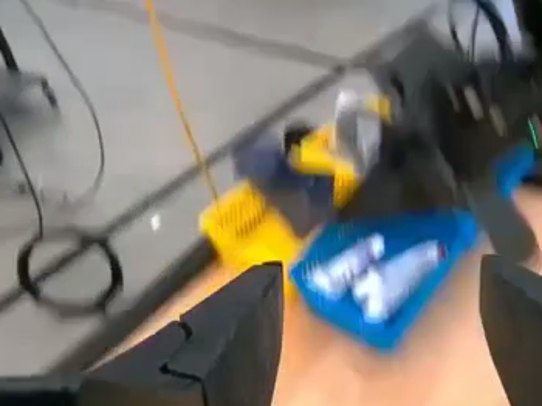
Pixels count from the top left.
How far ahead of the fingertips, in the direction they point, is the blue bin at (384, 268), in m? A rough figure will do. 0.33
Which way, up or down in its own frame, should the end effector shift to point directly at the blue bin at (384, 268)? down
